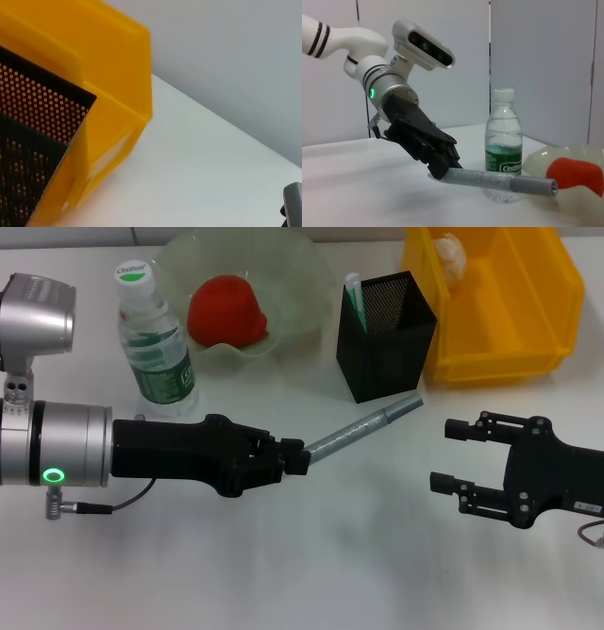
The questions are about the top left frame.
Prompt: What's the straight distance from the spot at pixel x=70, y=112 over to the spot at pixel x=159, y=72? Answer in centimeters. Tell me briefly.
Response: About 50.2 centimetres, straight-line.

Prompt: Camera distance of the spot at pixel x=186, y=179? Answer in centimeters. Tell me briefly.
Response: I'd estimate 56.6 centimetres.

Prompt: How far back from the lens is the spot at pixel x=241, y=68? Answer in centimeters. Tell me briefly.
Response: Looks like 79.4 centimetres.

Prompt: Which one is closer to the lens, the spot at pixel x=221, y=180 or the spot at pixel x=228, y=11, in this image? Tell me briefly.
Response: It's the spot at pixel x=221, y=180.

